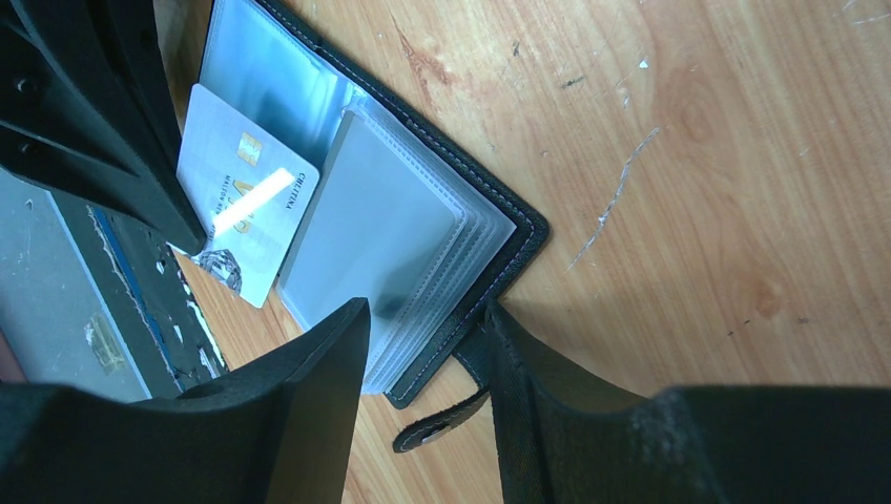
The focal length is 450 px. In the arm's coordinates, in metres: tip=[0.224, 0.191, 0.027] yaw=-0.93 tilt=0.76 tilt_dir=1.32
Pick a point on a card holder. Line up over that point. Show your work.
Card holder: pixel (273, 68)
Spot straight below the gripper: (423, 308)
Error right in the image ≈ -0.066 m
Error up in the image ≈ 0.078 m
Image right, in the arm's axes = (cos(yaw), sin(yaw)) = (cos(-0.93), sin(-0.93)) = (0.598, -0.802)
Image up, in the arm's axes = (-sin(yaw), cos(yaw)) = (0.802, 0.598)
Move = error right · image right + error up · image up = -0.066 · (0.598, -0.802) + 0.078 · (0.802, 0.598) = (0.023, 0.100) m
New position = tip + move = (0.224, 0.191) + (0.023, 0.100) = (0.247, 0.291) m
Length of the move = √(0.023² + 0.100²) = 0.103 m
Lined up before the move (within 0.02 m)? 0.103 ≥ 0.02, so no
